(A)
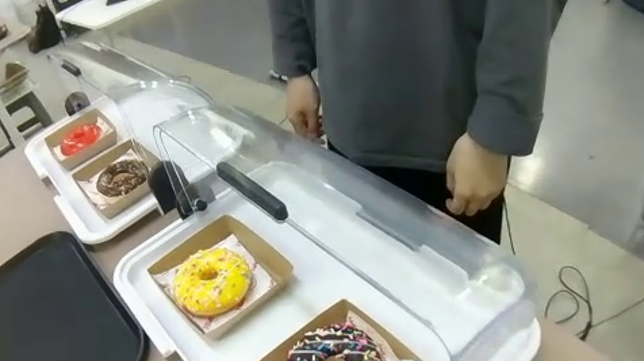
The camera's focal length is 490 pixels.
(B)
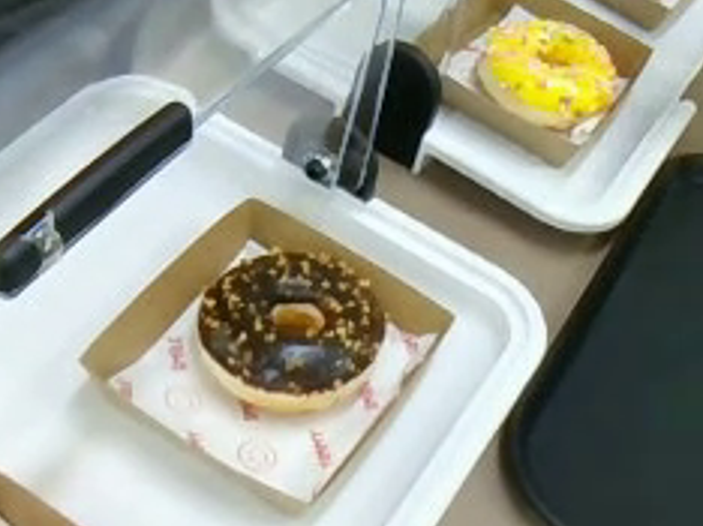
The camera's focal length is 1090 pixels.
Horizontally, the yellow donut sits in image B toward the right.
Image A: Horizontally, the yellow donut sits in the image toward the left.
